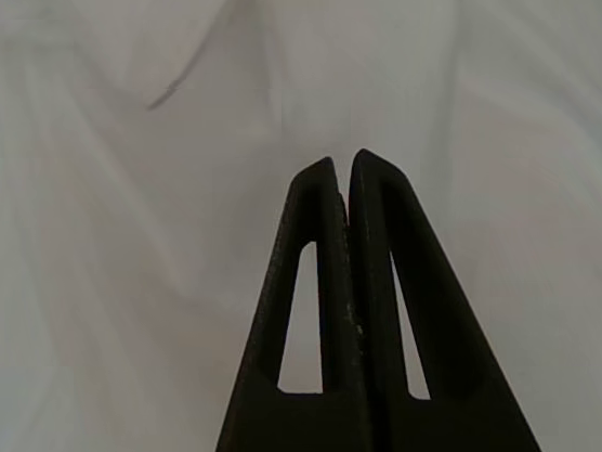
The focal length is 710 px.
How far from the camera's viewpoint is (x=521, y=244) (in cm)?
25.7

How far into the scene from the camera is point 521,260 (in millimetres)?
257

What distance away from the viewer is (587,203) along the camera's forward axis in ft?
0.839

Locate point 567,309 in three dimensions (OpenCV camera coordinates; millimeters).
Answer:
(95, 30, 255)

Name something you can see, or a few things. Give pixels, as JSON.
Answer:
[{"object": "crumpled duvet", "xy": [43, 136]}]

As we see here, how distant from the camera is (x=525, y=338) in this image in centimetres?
25.6

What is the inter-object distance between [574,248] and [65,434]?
0.217m

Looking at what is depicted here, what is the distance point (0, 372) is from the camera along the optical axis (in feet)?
0.991

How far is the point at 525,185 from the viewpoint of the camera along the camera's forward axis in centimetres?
25.7

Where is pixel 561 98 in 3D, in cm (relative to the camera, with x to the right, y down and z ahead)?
(9.5, -4.7, 25.8)

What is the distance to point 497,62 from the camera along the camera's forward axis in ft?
0.842

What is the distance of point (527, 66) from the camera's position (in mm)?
258
